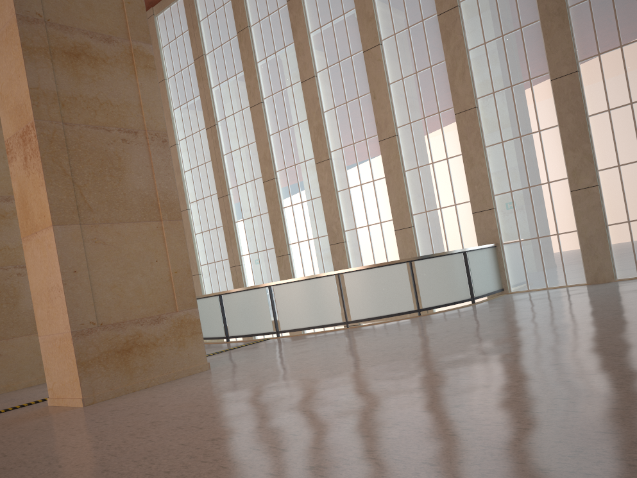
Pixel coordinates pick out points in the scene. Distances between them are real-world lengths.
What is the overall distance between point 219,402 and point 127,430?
4.78ft

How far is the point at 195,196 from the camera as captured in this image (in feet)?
98.1

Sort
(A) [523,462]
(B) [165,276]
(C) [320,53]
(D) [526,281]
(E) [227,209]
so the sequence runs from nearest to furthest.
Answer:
(A) [523,462] → (B) [165,276] → (D) [526,281] → (C) [320,53] → (E) [227,209]

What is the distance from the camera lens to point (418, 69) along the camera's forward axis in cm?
2110

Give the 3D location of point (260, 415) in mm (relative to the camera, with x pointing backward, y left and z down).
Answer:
(-7335, 760, 2319)

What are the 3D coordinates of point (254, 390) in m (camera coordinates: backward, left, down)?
(-9.25, 1.05, 2.50)

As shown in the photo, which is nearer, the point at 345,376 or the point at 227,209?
the point at 345,376

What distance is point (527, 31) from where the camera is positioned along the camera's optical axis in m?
18.5

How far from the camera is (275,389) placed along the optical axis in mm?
9045

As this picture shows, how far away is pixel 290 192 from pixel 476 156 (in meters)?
8.95

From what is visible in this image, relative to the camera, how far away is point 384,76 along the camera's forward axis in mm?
21885

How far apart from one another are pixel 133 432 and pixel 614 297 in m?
11.1

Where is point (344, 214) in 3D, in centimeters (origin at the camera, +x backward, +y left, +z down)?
(-2367, -109, -100)

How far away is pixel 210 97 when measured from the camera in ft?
93.4

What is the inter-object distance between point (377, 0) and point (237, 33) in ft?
25.2

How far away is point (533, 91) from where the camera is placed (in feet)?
60.6

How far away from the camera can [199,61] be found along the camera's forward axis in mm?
28810

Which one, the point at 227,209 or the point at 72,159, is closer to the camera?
the point at 72,159

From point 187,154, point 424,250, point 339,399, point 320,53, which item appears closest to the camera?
point 339,399

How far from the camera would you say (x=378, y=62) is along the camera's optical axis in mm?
22040

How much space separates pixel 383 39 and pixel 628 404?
1907cm

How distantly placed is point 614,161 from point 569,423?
47.0 feet

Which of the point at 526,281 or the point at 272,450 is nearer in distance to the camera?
the point at 272,450
